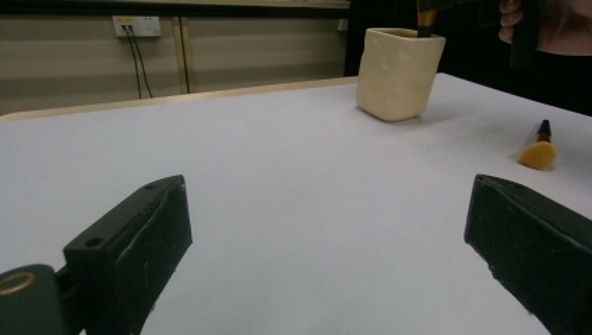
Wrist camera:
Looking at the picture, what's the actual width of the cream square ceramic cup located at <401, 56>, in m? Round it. 0.10
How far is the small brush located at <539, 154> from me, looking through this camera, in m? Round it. 0.32
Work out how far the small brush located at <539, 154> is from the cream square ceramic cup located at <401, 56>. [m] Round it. 0.19
